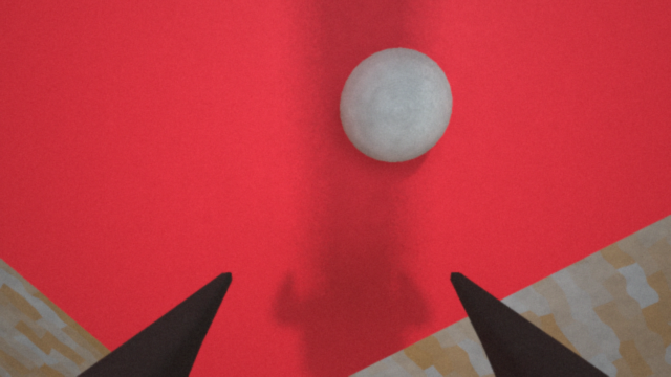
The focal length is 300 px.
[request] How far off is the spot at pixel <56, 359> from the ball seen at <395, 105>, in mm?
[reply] 1934 mm
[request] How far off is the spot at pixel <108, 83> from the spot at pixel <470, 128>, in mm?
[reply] 288 mm
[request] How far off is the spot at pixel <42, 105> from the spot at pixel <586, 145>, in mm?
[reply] 437 mm
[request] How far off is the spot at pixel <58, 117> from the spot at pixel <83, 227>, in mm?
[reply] 104 mm
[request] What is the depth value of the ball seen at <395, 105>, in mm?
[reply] 162 mm
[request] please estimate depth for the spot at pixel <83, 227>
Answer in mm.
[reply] 291 mm
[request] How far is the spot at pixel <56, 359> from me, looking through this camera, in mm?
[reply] 1354 mm
